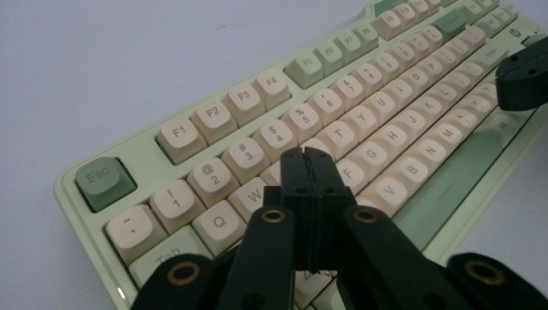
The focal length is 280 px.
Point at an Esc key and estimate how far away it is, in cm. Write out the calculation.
Pixel: (102, 180)
Opposite edges: (92, 162), (115, 200)
Size in pixels = √((115 - 92)² + (200 - 162)²) = 44 px
Real size ≈ 1.9 cm
Depth = focal length · real size / size in pixels = 280 · 1.9 / 44 = 12.1 cm
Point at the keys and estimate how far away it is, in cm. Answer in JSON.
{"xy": [361, 138], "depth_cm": 15.4}
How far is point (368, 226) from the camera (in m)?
0.067
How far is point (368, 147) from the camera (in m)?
0.146
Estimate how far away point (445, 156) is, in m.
0.149
